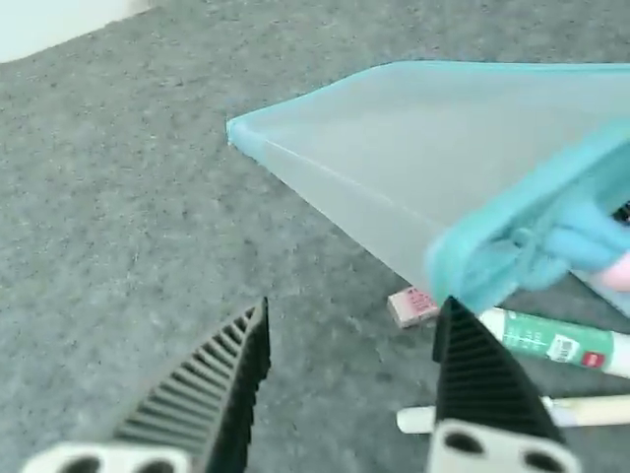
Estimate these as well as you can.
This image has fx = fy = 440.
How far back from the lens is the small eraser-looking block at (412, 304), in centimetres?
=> 22.3 centimetres
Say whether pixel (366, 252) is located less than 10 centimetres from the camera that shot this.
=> no
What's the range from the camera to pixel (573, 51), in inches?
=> 10.9 inches
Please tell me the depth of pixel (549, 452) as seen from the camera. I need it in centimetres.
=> 6.9 centimetres
